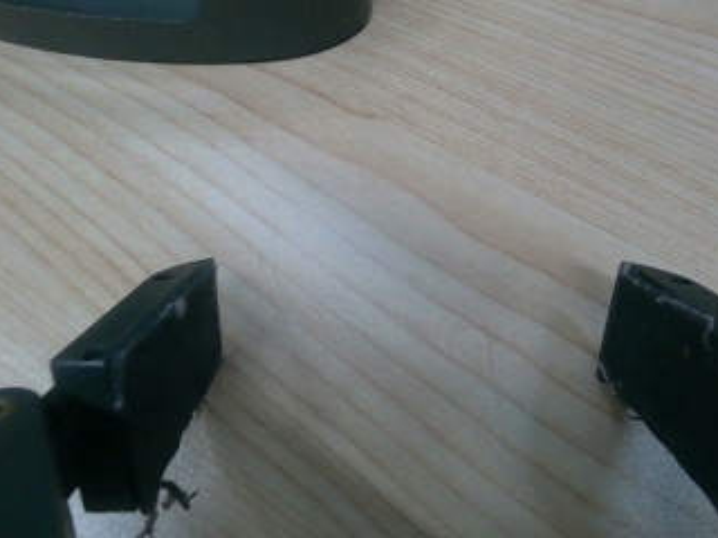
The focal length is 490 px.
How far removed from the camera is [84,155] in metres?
0.173

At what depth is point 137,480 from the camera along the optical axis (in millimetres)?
73

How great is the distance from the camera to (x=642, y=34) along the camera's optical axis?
0.667ft

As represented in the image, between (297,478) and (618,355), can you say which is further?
(297,478)

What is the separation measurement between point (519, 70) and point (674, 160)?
0.218 ft

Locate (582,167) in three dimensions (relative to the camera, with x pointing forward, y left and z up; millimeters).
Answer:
(168, -78, 35)

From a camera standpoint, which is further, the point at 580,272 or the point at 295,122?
the point at 295,122

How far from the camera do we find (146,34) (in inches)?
7.32

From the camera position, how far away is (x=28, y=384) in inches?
5.22

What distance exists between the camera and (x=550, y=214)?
6.23 inches

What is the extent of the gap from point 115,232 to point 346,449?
0.101 meters

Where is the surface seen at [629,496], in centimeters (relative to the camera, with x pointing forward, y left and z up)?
(11.9, -6.7, -5.6)

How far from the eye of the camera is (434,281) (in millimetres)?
146

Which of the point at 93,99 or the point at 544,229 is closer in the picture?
the point at 544,229

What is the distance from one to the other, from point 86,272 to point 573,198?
158mm

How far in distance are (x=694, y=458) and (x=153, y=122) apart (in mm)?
187

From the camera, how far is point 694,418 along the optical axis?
0.257 ft
